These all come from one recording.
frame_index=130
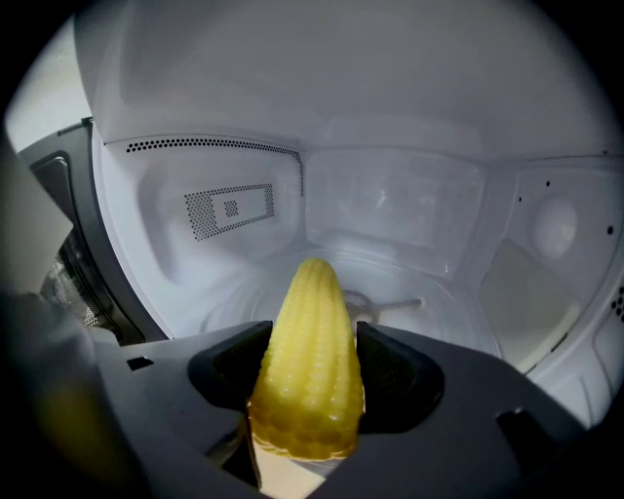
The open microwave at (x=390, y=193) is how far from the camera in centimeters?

I'd say 19.4 centimeters.

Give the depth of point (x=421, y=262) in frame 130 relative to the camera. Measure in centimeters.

I'd estimate 20.2 centimeters.

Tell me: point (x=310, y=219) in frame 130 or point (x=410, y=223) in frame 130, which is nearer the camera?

Point (x=410, y=223) in frame 130, I think.

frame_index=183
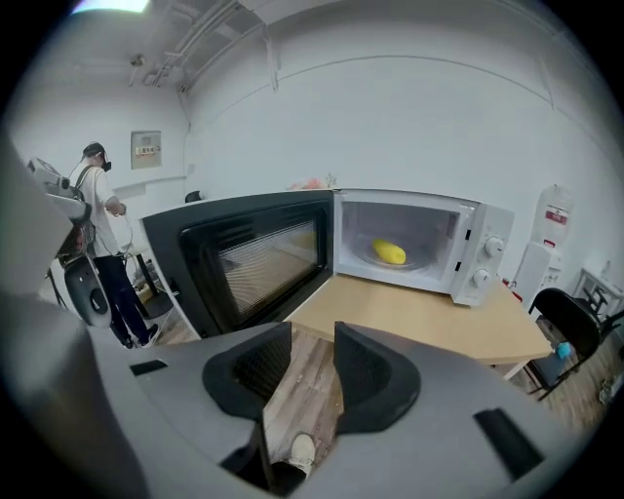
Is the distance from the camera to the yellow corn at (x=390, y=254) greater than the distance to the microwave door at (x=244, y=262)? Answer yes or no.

yes

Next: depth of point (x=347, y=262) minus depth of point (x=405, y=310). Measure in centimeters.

by 12.6 centimeters

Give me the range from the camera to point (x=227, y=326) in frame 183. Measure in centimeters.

Close to 17.6 centimeters.

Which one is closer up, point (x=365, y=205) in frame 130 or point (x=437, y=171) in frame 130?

Point (x=437, y=171) in frame 130, by the look of it.

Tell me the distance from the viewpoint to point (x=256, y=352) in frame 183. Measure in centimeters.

7.0 centimeters.

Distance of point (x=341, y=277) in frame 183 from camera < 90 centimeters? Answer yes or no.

yes

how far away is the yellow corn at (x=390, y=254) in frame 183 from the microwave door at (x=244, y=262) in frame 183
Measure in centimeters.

My estimate is 35.5 centimeters.

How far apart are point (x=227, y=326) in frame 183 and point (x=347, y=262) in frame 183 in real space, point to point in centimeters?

Best guess: 33.8 centimeters.

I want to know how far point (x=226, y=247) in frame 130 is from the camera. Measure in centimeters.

About 17.7 centimeters from the camera.

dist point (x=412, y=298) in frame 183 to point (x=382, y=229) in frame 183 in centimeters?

Straight line: 31.8 centimeters.

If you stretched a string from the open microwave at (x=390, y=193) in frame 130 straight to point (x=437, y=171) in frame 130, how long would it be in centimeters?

Approximately 7.4 centimeters.

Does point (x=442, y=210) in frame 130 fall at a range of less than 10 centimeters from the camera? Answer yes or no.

no

